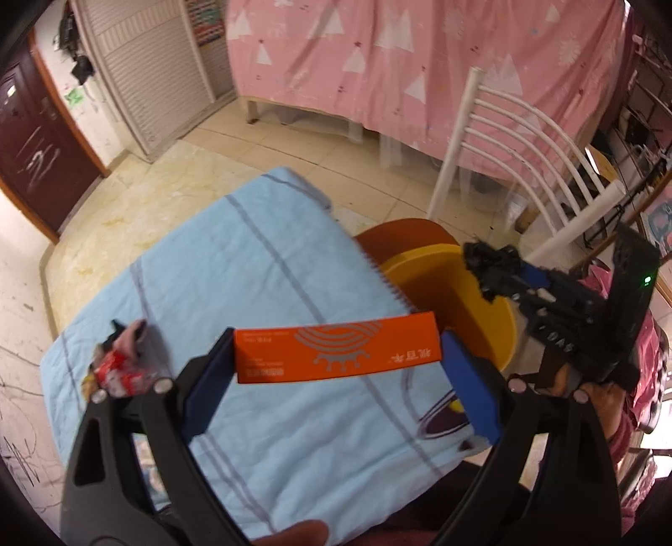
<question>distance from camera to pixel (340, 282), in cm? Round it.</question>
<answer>Around 25 cm</answer>
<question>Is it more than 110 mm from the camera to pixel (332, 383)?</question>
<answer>Yes</answer>
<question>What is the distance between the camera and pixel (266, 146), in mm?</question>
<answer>Around 1491 mm</answer>
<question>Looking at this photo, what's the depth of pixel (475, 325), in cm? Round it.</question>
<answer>Around 43 cm</answer>
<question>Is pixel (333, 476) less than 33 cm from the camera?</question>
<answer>Yes</answer>
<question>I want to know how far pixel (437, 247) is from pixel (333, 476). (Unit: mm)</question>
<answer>Around 348 mm</answer>
